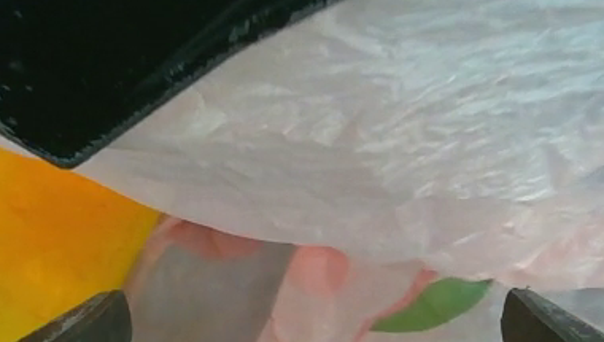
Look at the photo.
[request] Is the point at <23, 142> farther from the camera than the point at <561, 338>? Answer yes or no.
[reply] No
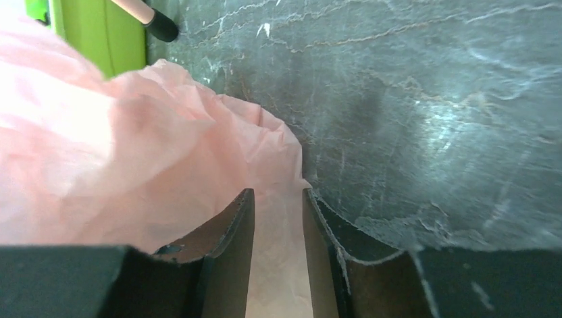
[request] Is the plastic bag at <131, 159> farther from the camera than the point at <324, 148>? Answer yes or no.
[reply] No
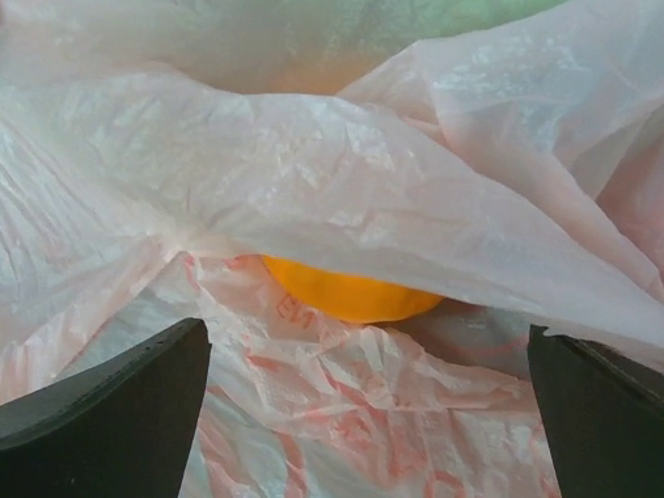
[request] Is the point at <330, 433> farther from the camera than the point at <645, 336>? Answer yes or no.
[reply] Yes
